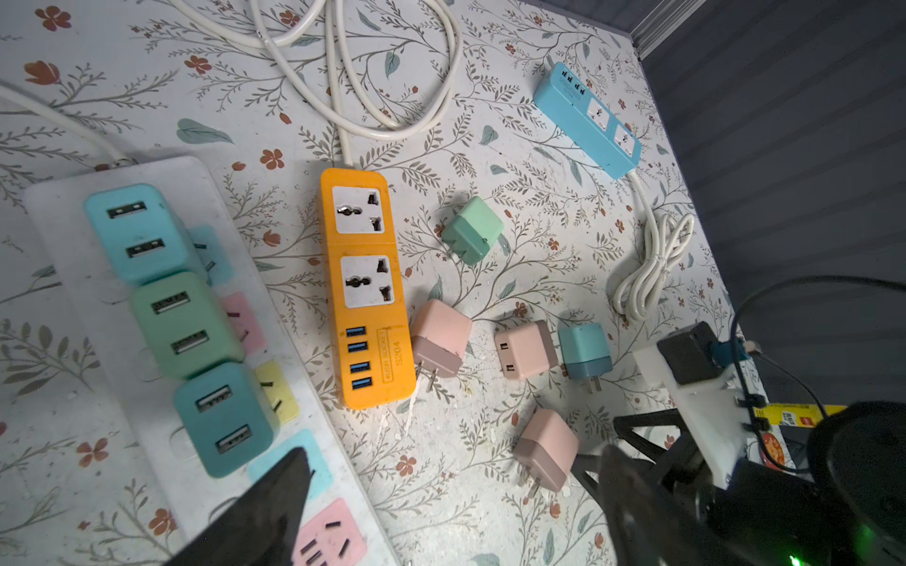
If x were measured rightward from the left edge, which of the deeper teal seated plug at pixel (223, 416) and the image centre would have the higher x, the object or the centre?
the centre
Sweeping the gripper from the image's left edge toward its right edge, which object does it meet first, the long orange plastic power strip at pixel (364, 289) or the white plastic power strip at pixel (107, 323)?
the white plastic power strip
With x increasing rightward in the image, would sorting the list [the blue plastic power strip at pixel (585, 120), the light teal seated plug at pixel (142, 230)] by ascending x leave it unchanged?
no
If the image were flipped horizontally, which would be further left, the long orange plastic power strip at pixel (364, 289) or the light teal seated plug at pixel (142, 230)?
the long orange plastic power strip
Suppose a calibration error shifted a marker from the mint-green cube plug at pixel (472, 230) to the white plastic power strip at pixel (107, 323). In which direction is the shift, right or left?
left
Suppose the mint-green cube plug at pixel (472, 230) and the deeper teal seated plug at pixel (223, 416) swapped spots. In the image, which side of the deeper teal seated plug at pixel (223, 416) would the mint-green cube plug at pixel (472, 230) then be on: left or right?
left
